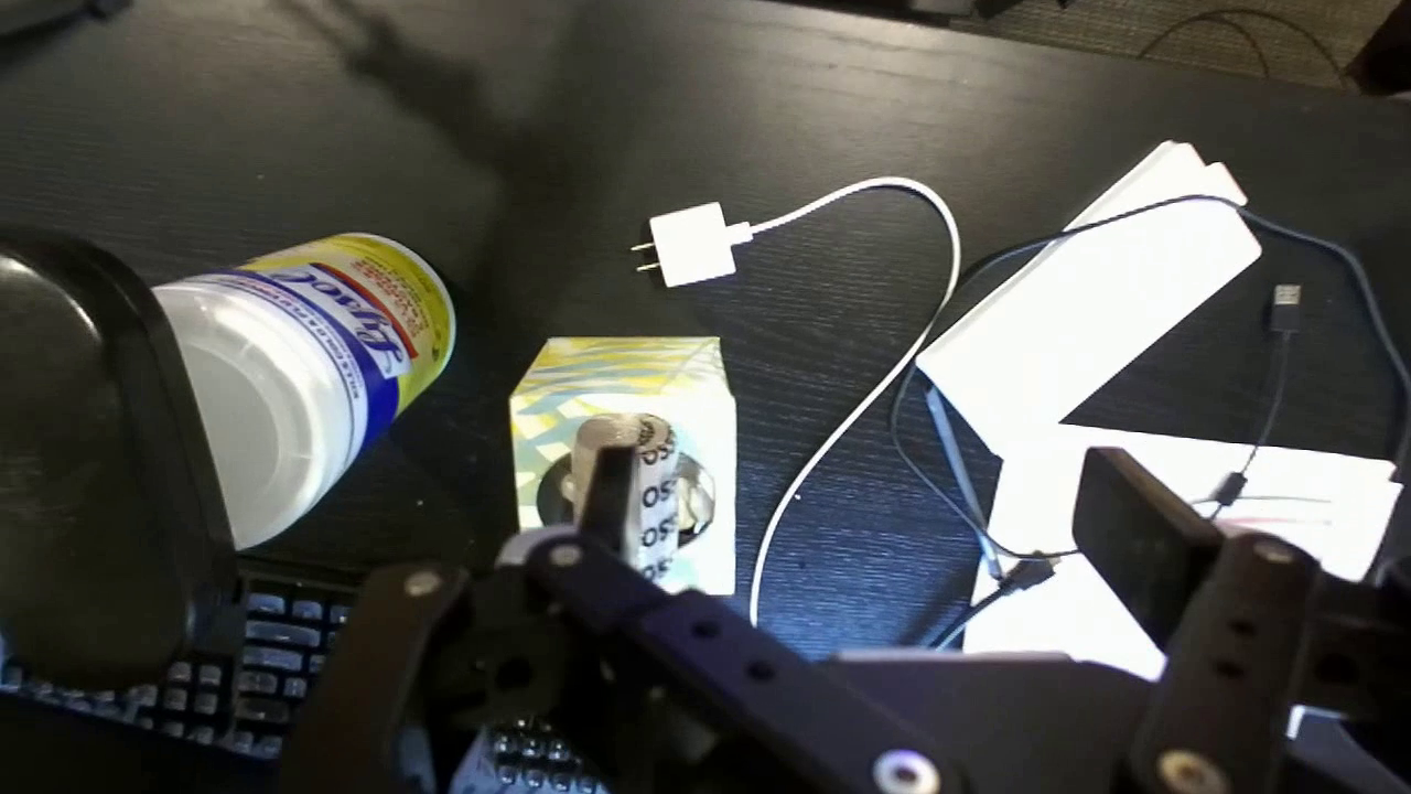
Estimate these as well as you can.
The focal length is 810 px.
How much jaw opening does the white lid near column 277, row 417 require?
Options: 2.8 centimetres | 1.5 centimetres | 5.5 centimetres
5.5 centimetres

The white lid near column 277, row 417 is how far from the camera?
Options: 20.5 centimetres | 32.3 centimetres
32.3 centimetres

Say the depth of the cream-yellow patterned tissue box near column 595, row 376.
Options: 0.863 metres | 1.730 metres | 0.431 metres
0.431 metres

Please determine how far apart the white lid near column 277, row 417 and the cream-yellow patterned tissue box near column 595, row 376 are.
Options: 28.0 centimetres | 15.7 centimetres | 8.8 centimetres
15.7 centimetres

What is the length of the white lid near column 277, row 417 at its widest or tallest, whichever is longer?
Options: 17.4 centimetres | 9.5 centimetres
9.5 centimetres

